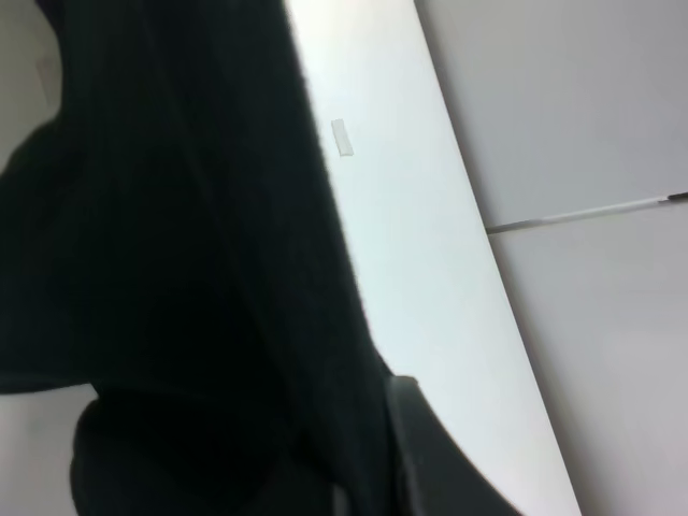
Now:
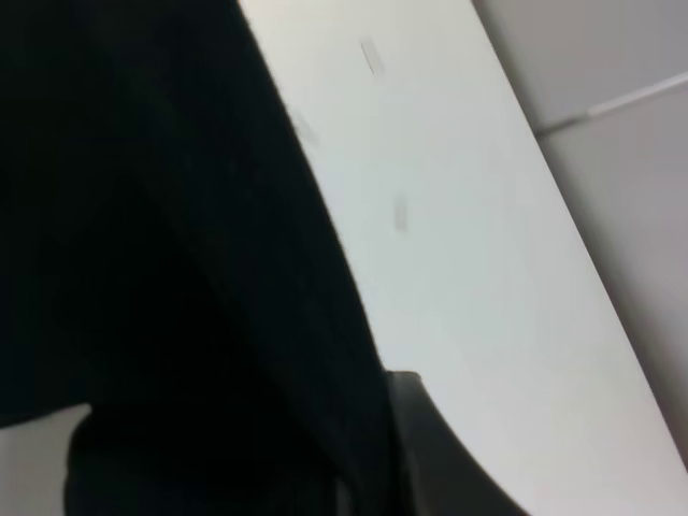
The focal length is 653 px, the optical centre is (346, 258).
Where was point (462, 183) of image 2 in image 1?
[412, 264]
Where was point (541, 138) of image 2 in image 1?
[490, 233]
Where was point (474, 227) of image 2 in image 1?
[419, 307]
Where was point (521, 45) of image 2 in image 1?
[482, 145]
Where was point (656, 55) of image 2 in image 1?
[598, 175]
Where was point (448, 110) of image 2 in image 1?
[407, 195]
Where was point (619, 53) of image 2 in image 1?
[566, 168]
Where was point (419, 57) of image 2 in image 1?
[386, 144]
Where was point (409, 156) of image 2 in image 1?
[365, 234]
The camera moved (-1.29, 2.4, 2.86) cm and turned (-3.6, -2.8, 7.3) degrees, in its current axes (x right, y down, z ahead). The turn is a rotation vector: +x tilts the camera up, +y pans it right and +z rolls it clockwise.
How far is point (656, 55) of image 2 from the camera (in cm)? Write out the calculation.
Match in image 1: (598, 175)
Lens distortion: small
With the camera's turn undone = (598, 175) rotated by (3.6, 2.8, -7.3) degrees = (623, 96)
Disparity in y = 96 - 55 = 41 px
Pixels from centre = 96 - 258 = -162 px
Depth = (focal length · move down - pixels from centre · move ahead) / disparity = (653 · 2.4 - (-162) · 2.86) / 41 = (1567.2 - (-463.32)) / 41 = 2030.52 / 41 = 49.5 cm
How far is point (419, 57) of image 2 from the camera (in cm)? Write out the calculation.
Match in image 1: (386, 144)
Lens distortion: small
With the camera's turn undone = (386, 144) rotated by (3.6, 2.8, -7.3) degrees = (401, 94)
Disparity in y = 94 - 57 = 37 px
Pixels from centre = 94 - 258 = -164 px
Depth = (focal length · move down - pixels from centre · move ahead) / disparity = (653 · 2.4 - (-164) · 2.86) / 37 = (1567.2 - (-469.04)) / 37 = 2036.24 / 37 = 55.0 cm
